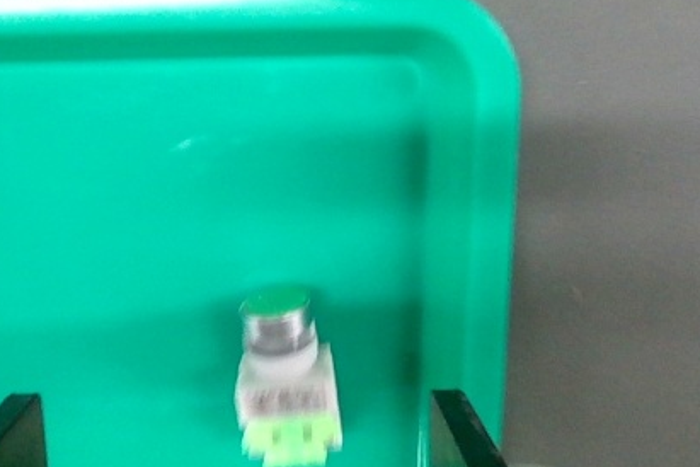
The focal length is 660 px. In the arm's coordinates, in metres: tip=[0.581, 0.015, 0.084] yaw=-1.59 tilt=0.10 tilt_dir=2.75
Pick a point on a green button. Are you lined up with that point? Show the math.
Green button: pixel (285, 377)
Going straight down, the gripper lands at: (260, 317)
Offset right in the image ≈ 0.008 m
Offset up in the image ≈ -0.022 m
Image right, in the arm's axes = (cos(yaw), sin(yaw)) = (cos(-1.59), sin(-1.59)) = (-0.019, -1.000)
Image up, in the arm's axes = (-sin(yaw), cos(yaw)) = (1.000, -0.019)
Move = offset right * image right + offset up * image up = 0.008 * (-0.019, -1.000) + (-0.022) * (1.000, -0.019) = (-0.022, -0.008) m
New position = tip + move = (0.581, 0.015) + (-0.022, -0.008) = (0.559, 0.007) m
Distance to move = sqrt((-0.022)^2 + (-0.008)^2) = 0.023 m
Lined up (within 0.02 m)? 0.023 >= 0.02, so no
